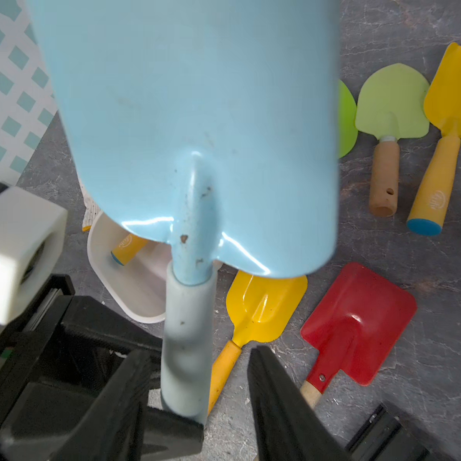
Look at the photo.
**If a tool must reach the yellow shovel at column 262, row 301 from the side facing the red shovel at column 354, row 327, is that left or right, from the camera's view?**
Right

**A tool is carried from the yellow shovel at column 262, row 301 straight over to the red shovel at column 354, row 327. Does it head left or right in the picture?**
Right

